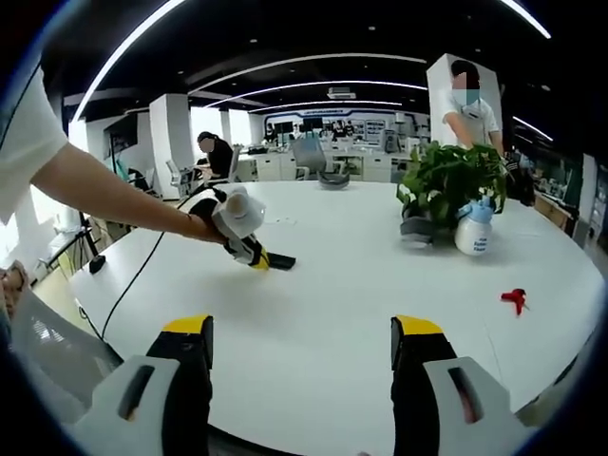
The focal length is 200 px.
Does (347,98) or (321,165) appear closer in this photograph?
(321,165)

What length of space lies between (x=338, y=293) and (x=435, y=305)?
0.616 feet

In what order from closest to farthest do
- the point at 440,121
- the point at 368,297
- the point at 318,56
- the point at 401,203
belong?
1. the point at 368,297
2. the point at 401,203
3. the point at 440,121
4. the point at 318,56

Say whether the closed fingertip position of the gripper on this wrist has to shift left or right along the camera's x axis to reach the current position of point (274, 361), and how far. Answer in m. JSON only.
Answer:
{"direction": "left", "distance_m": 0.051}

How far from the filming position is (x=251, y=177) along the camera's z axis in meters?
3.21

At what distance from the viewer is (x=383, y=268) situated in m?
0.40

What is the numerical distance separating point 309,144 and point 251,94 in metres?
3.49

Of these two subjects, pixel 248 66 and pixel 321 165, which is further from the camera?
pixel 248 66

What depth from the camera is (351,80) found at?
3525 millimetres

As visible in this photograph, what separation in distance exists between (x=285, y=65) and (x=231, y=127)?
8.220ft

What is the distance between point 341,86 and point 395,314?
5.49 metres

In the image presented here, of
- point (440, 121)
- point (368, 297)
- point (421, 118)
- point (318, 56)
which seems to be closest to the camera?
point (368, 297)

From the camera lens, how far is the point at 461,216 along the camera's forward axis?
1.298 ft

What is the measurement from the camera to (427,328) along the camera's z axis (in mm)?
83

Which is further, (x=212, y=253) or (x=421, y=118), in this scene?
(x=421, y=118)

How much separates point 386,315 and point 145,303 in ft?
1.59

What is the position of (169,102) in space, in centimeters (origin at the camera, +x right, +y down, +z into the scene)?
(-287.2, -272.4, 295.9)

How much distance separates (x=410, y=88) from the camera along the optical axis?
3486mm

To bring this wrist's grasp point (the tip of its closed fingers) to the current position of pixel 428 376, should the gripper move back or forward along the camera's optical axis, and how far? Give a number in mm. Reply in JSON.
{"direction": "back", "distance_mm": 79}

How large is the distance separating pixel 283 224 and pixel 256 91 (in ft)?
16.06

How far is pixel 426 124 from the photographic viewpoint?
13.325 feet

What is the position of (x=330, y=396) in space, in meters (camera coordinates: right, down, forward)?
(0.033, 0.206, 0.180)

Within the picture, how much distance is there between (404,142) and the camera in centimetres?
286.7

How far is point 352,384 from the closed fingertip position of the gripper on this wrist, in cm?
16.6

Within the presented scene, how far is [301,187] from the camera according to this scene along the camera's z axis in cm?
104.4

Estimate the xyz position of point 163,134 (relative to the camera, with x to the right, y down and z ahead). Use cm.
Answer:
(-297.5, -201.3, 318.4)

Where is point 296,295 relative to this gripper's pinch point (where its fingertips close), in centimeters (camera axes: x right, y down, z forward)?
(-2.2, 6.9, 22.7)
